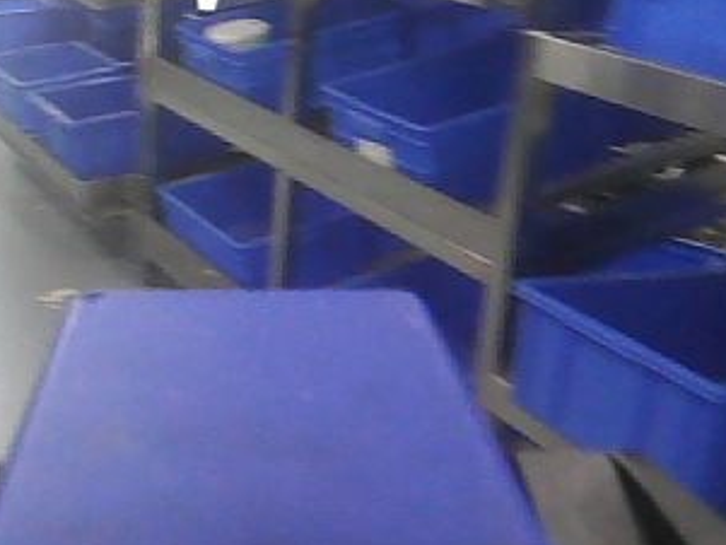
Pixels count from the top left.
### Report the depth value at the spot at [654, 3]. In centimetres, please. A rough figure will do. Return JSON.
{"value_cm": 136}

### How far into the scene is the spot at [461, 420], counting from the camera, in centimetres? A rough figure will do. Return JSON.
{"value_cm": 10}

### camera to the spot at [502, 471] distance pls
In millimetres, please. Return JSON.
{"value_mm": 92}

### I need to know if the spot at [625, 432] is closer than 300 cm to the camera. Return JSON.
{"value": true}

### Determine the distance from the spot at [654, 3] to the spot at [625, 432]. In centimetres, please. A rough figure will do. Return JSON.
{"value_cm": 49}

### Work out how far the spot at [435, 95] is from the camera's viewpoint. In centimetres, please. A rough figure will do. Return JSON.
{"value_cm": 207}

